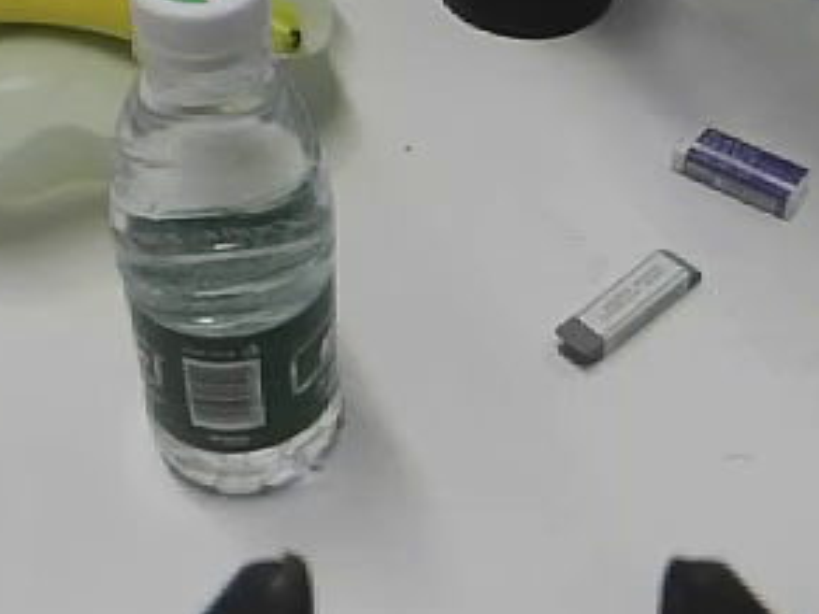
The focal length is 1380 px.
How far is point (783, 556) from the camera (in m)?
0.412
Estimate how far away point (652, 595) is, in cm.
40.1
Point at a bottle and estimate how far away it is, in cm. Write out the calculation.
Location: (222, 242)
Edges: (113, 226), (331, 206)
Span in the image = sqrt((331 - 113)^2 + (226 - 206)^2) = 219 px
True span: about 5.5 cm
Depth = focal length * true span / span in the image = 1380 * 5.5 / 219 = 34.7 cm
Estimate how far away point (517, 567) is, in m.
0.406
